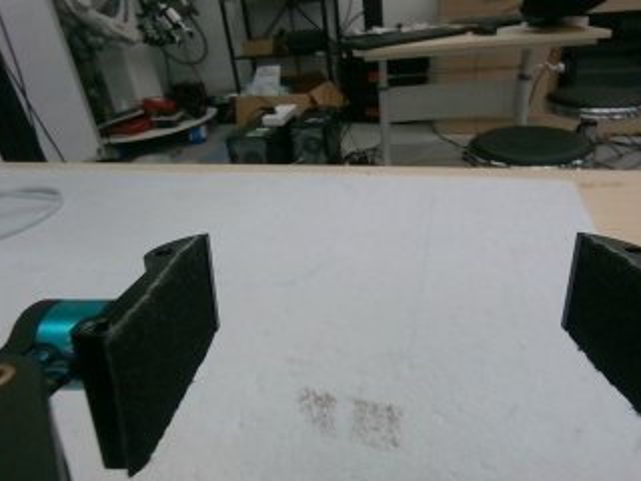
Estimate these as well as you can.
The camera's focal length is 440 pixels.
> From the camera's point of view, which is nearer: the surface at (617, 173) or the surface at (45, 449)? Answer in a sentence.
In the comparison between the surface at (617, 173) and the surface at (45, 449), the closer to the camera is the surface at (45, 449).
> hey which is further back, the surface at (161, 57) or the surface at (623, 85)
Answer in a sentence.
Looking at the surface at (161, 57) and the surface at (623, 85), the one further back is the surface at (161, 57).
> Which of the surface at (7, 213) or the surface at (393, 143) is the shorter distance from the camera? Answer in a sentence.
Of the surface at (7, 213) and the surface at (393, 143), the shallower in depth is the surface at (7, 213).
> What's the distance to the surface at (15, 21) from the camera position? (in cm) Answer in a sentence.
The camera sees the surface at (15, 21) at a depth of 208 cm.
